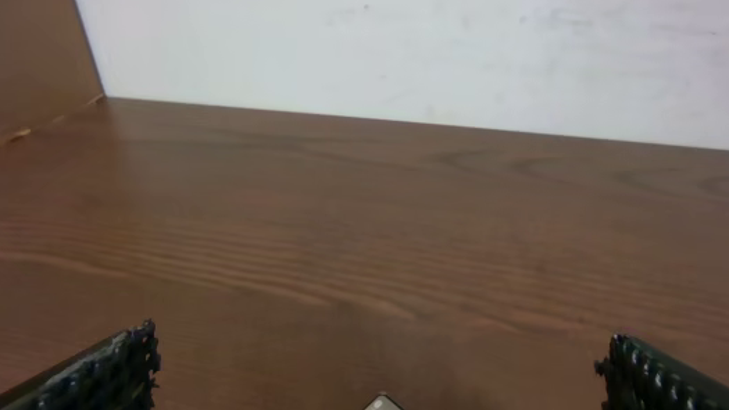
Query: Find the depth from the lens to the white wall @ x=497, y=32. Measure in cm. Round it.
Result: 55
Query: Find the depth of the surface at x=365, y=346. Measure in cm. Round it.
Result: 30
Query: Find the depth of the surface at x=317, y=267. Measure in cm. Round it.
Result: 37
